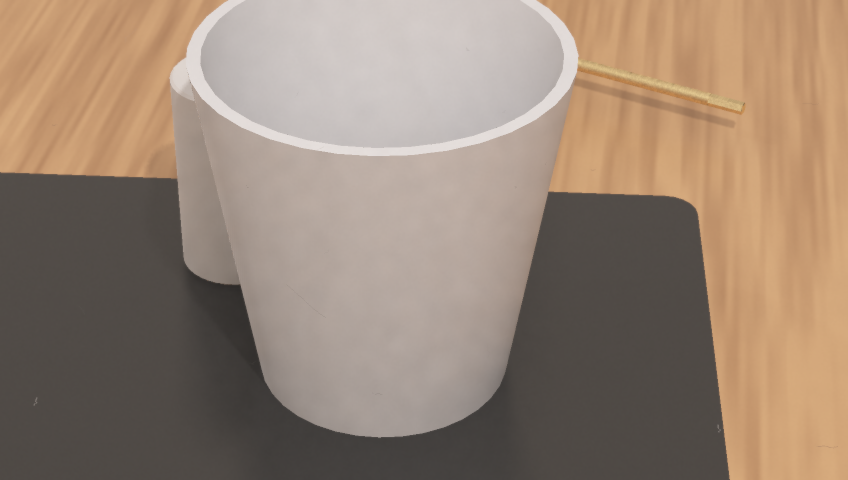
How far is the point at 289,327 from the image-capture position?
411 millimetres

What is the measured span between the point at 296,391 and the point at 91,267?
8.1cm

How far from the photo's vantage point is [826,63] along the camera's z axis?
1.864 feet

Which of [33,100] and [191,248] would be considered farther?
[33,100]

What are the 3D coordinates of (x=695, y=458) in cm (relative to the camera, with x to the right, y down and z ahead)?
(6.0, 4.8, 42.1)

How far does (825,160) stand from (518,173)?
0.16 meters

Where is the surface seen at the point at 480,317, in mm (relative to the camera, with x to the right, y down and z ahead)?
(12, 17, 410)

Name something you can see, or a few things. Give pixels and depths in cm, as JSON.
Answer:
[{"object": "cup", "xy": [382, 233], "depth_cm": 38.3}]

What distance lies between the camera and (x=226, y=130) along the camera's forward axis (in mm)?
382

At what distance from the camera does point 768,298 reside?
471 mm

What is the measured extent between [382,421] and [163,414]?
5.1 cm

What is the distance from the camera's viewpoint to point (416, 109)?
0.45 metres

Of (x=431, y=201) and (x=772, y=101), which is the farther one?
(x=772, y=101)

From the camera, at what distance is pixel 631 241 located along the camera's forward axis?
49.0 centimetres

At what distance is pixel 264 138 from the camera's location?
0.37 meters

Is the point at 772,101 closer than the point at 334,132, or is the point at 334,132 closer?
the point at 334,132

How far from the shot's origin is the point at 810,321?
1.519 feet

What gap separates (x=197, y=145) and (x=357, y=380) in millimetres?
76
